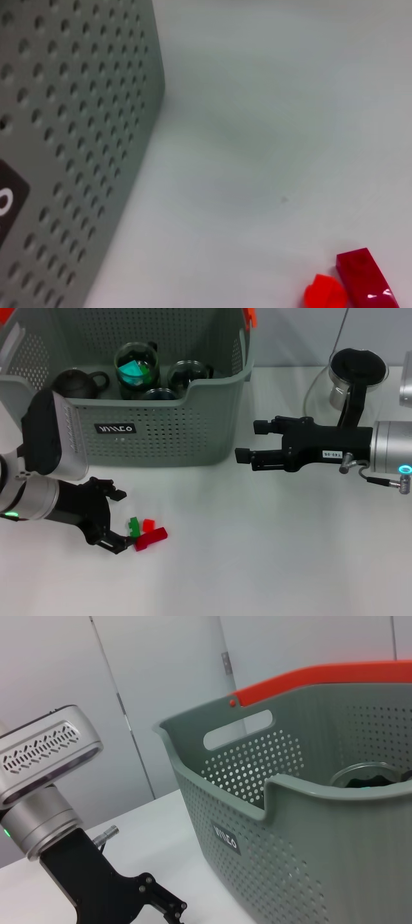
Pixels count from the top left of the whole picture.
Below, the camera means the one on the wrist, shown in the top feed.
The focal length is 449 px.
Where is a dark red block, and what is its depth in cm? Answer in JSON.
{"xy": [368, 278], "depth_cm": 20.1}
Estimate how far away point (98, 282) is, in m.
0.222
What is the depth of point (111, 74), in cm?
19.0
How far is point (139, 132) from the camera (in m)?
0.235
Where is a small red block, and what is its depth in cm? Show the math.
Position in the image: (325, 295)
Edge pixels: (305, 290), (345, 290)
Size in pixels = 345 - 305 = 40 px
Actual size ~ 1.8 cm
Distance from the camera = focal length * actual size / size in pixels = 449 * 1.8 / 40 = 20.2 cm
